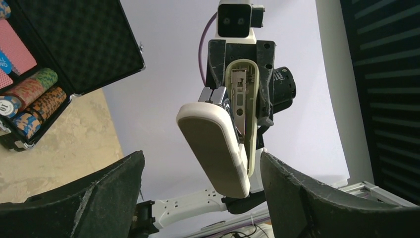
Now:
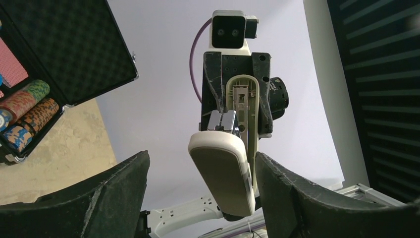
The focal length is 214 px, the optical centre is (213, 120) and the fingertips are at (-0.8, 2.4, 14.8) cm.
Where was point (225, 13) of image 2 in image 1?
[231, 2]
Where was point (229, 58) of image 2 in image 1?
[234, 46]
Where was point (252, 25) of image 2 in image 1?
[259, 13]
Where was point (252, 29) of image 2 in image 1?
[258, 17]
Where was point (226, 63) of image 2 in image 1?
[231, 51]
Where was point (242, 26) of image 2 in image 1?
[248, 15]
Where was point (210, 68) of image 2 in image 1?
[214, 55]
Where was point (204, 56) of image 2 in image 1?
[209, 44]
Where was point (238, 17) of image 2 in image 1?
[244, 5]
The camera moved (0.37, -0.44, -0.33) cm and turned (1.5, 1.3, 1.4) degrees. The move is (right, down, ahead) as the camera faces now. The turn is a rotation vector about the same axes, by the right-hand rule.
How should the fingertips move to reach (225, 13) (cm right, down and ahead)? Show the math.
In image 1: (231, 2)
Lens distortion: small
Without the rotation = (231, 2) rotated by (-1.5, -1.3, -1.4) degrees = (223, 9)
Shift in y = 9 - 13 = -4 px, too small to triangulate
Depth ≈ 25.1 cm
Right of the camera ≈ 1.4 cm
Down from the camera ≈ -12.7 cm
From the fingertips = (right, down, depth) - fingertips = (1.4, -12.7, 25.1) - (-0.8, 2.4, 14.8) = (2.2, -15.1, 10.3) cm
Between the fingers? no
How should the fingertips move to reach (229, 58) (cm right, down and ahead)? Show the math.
In image 1: (234, 46)
Lens distortion: small
Without the rotation = (234, 46) rotated by (-1.5, -1.3, -1.4) degrees = (227, 52)
Shift in y = 52 - 58 = -6 px, too small to triangulate
Depth ≈ 26.1 cm
Right of the camera = (x - centre x) × depth / focal length = (229 - 213) × 26.1 / 214 = 2.0 cm
Down from the camera = (y - centre y) × depth / focal length = (58 - 120) × 26.1 / 214 = -7.6 cm
From the fingertips = (right, down, depth) - fingertips = (2.0, -7.6, 26.1) - (-0.8, 2.4, 14.8) = (2.8, -10.0, 11.3) cm
Between the fingers? no
